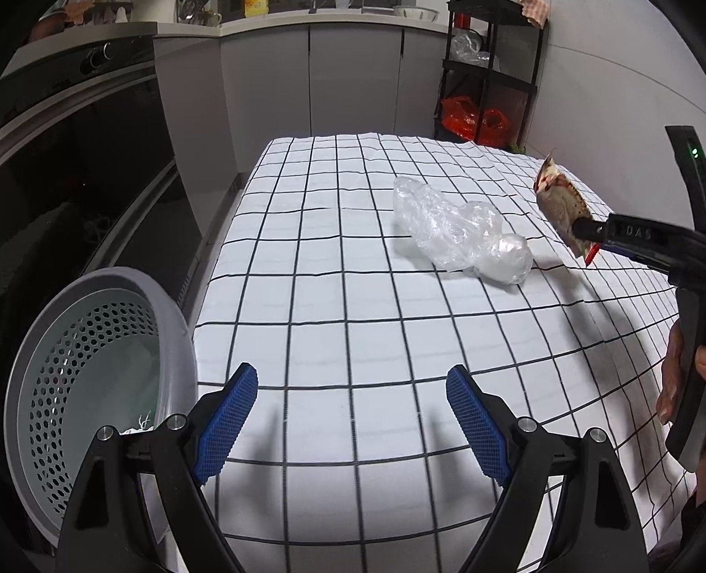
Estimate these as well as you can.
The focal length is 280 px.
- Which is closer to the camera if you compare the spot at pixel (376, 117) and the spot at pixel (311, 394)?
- The spot at pixel (311, 394).
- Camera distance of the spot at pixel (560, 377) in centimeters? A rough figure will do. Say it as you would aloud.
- Sixteen centimetres.
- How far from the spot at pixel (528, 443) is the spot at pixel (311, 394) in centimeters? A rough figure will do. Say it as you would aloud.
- Twelve centimetres.
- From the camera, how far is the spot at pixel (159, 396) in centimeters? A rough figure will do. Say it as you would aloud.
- Twelve centimetres.
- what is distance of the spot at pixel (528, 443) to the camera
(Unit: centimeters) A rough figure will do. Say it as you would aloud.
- Six centimetres.
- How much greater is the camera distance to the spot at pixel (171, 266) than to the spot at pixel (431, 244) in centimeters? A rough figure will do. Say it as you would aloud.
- Thirty-nine centimetres.
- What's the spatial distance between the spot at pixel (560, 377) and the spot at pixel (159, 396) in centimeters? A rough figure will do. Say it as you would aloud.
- Twenty-seven centimetres.
